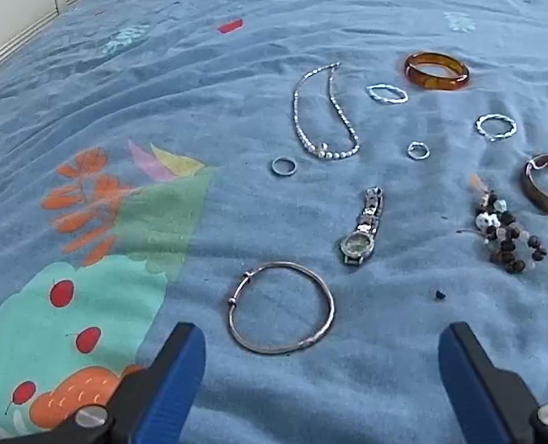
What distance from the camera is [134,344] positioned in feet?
0.877

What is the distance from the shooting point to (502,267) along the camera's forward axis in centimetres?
27.4

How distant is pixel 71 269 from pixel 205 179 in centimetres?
13.4

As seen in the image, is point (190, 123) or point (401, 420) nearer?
point (401, 420)

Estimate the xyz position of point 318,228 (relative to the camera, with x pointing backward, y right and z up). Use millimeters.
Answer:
(-324, 33, -5)

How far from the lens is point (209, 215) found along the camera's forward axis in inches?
13.44

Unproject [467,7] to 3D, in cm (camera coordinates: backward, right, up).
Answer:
(-64.7, 32.8, 37.7)

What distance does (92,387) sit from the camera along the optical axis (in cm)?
24.7

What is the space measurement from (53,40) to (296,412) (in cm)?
83.1

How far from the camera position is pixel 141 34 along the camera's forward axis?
642mm

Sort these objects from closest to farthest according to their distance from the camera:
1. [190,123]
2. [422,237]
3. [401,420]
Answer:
[401,420]
[422,237]
[190,123]

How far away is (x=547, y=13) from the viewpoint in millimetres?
647

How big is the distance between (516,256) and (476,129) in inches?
5.98

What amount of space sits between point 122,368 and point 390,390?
16.2cm

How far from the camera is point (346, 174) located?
0.357m

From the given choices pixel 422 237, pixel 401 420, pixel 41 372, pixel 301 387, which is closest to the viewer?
pixel 401 420

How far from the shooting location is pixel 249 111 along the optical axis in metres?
0.430

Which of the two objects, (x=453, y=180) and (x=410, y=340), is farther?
(x=453, y=180)

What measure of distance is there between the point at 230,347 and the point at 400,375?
0.340 feet

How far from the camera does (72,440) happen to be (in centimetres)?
6.9

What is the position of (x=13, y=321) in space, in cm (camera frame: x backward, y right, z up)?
(-29.1, -20.2, -7.6)

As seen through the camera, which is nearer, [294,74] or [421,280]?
[421,280]

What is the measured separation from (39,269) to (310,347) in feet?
0.749
